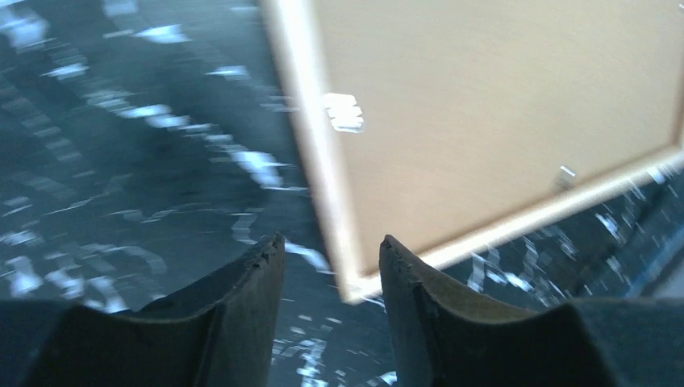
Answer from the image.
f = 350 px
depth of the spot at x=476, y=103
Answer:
23.1 cm
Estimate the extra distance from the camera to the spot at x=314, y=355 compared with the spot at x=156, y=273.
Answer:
6.5 cm
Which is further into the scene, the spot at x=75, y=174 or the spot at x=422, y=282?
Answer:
the spot at x=75, y=174
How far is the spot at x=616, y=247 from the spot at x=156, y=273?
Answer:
43.1 cm
